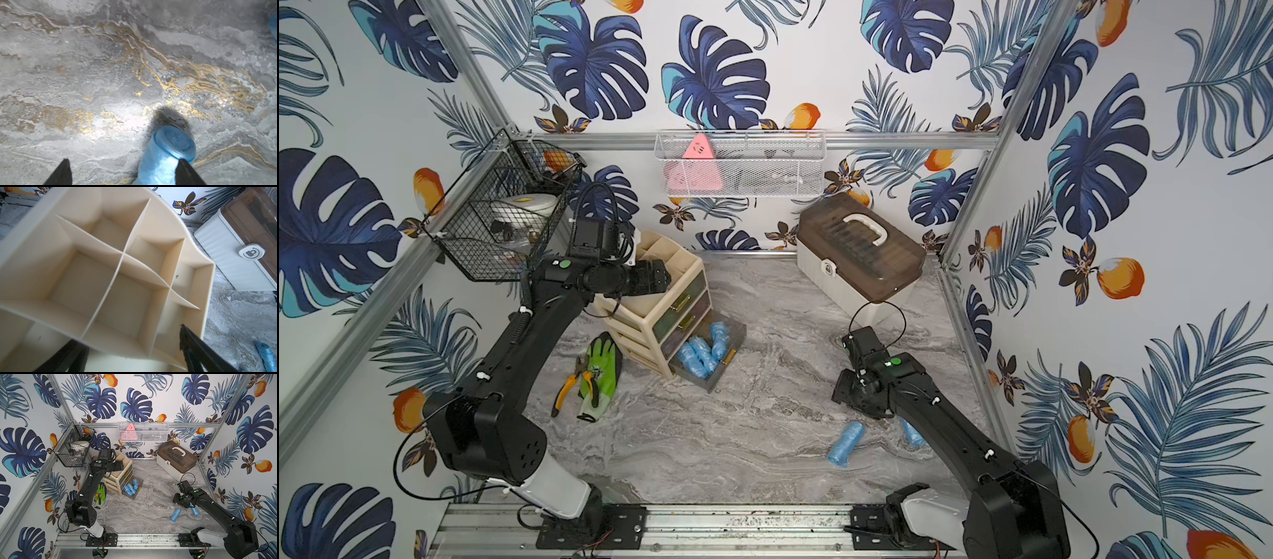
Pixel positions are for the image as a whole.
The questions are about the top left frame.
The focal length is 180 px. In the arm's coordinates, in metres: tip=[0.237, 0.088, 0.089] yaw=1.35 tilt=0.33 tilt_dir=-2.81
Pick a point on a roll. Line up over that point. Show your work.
Roll: pixel (156, 178)
Going straight down, the gripper lands at: (140, 107)
Offset right in the image: about 0.017 m
Offset up in the image: about -0.043 m
Image right, in the arm's axes = (cos(yaw), sin(yaw)) = (cos(1.35), sin(1.35)) = (0.219, 0.976)
Image up, in the arm's axes = (-sin(yaw), cos(yaw)) = (-0.976, 0.219)
Move = offset right * image right + offset up * image up = 0.017 * (0.219, 0.976) + (-0.043) * (-0.976, 0.219) = (0.046, 0.007) m
Goal = tip + move = (0.237, 0.088) + (0.046, 0.007) = (0.283, 0.095) m
Length of the move = sqrt(0.046^2 + 0.007^2) = 0.047 m
Lined up before the move (within 0.02 m)? 0.047 >= 0.02, so no
